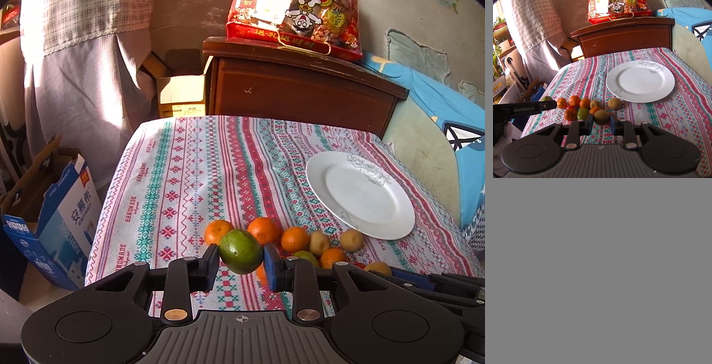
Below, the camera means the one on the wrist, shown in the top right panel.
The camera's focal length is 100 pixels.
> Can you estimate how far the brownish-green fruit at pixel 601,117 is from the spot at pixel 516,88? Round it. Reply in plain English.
The distance of the spot at pixel 516,88 from the brownish-green fruit at pixel 601,117 is about 76 cm.
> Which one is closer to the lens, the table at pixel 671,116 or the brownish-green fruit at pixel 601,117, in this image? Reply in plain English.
In the comparison between the table at pixel 671,116 and the brownish-green fruit at pixel 601,117, the closer to the camera is the brownish-green fruit.
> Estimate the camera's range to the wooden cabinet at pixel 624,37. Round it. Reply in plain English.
The camera is separated from the wooden cabinet at pixel 624,37 by 41 cm.
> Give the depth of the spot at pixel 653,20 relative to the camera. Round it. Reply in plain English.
Seen from the camera, the spot at pixel 653,20 lies at a depth of 31 cm.
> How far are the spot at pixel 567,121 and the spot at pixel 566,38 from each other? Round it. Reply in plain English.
Straight-line distance, the spot at pixel 567,121 to the spot at pixel 566,38: 69 cm.
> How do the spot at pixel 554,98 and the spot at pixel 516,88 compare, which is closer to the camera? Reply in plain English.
Of the spot at pixel 554,98 and the spot at pixel 516,88, the lower depth value goes to the spot at pixel 554,98.
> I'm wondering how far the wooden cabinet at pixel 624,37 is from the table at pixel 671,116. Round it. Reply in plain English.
The Euclidean distance from the table at pixel 671,116 to the wooden cabinet at pixel 624,37 measures 38 cm.
